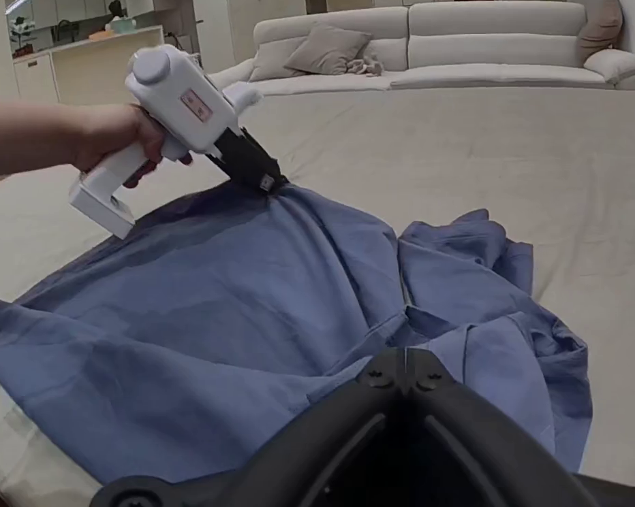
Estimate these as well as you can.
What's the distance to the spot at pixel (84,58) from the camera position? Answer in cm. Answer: 318 centimeters
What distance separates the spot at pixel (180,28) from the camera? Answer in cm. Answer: 524 centimeters
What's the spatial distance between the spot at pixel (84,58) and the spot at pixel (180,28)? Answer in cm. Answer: 261 centimeters
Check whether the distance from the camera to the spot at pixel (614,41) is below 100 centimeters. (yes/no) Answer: no
